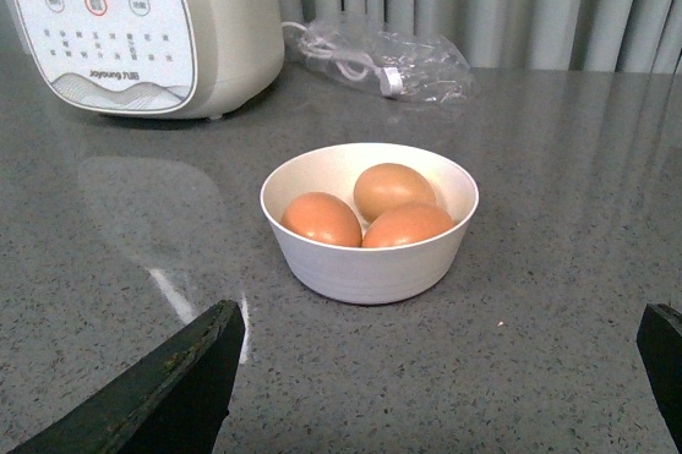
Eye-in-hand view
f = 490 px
Left of the end effector or right of it, where's the white bowl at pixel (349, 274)?

Left

Give me the side offset to the topmost egg, measured from the fingertips. Round it.

1 cm to the left

Robot, how far forward along the approach axis is the white bowl from your fingertips? Round it.

11 cm

